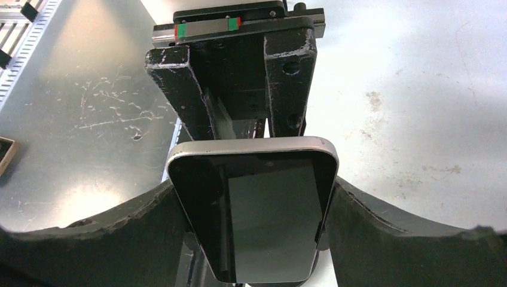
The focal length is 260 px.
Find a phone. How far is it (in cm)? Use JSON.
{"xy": [254, 183], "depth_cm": 11.1}
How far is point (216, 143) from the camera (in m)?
0.102
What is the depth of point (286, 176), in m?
0.107
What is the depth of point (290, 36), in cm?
10.5
